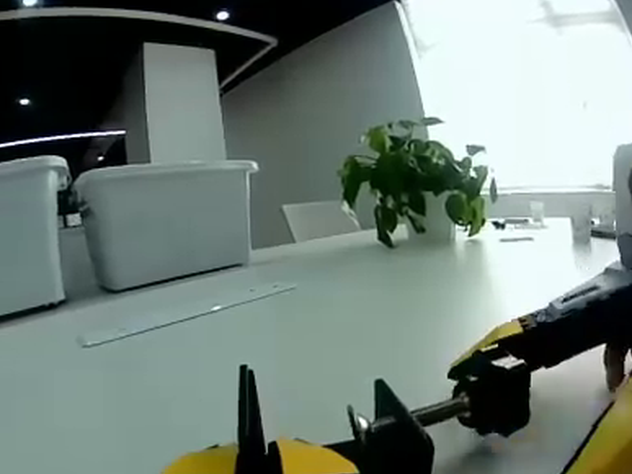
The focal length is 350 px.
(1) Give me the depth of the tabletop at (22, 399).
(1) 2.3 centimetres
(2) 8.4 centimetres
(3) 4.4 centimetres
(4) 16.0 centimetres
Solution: 4
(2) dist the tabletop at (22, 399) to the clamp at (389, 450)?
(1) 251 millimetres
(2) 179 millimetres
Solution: 1
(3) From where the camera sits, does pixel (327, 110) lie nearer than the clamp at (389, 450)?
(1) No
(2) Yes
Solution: 1
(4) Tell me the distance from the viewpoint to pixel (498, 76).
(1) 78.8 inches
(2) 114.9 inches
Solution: 1
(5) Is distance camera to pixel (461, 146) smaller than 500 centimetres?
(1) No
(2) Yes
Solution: 2
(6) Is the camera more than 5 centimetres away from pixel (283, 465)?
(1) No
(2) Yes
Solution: 2
